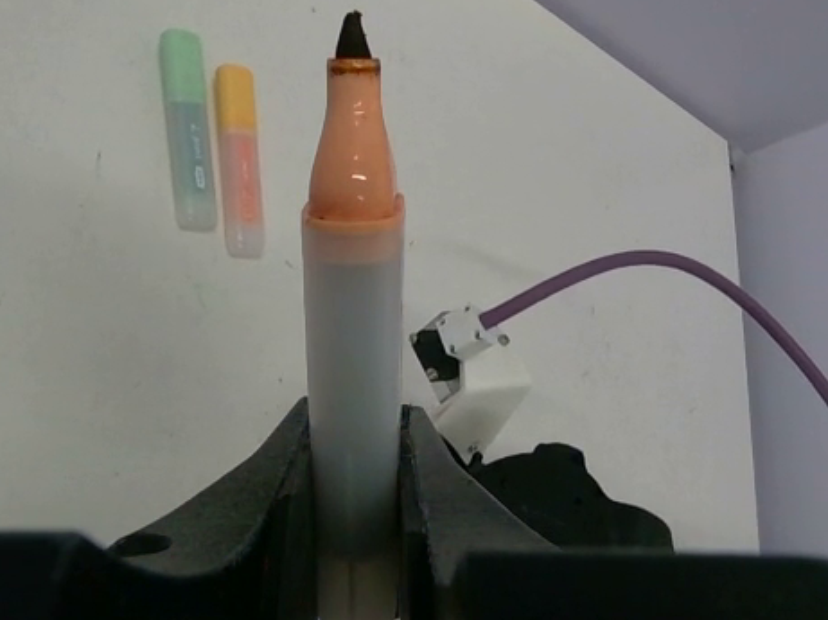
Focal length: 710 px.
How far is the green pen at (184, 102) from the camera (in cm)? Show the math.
Actual size ≈ 12.0 cm
Edges: (178, 30), (197, 230)
Size in pixels = √((197 - 178)² + (230 - 30)²) = 201 px
Depth = focal length · actual size / size in pixels = 710 · 12.0 / 201 = 42.4 cm
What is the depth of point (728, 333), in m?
0.800
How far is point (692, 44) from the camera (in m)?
0.730
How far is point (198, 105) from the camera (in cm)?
41.5
